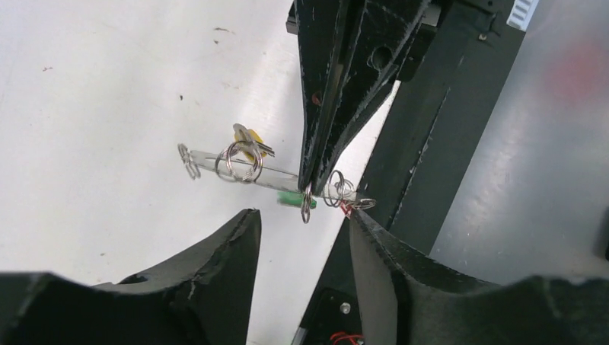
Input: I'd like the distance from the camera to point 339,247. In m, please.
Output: Roughly 0.436 m.
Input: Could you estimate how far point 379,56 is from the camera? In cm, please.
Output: Somewhere near 13.0 cm.
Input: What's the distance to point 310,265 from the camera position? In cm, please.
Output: Estimated at 43.5 cm.
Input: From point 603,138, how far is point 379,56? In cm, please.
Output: Just about 49.6 cm.
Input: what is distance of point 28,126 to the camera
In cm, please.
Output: Roughly 40.3 cm.
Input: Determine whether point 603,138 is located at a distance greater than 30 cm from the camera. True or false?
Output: True
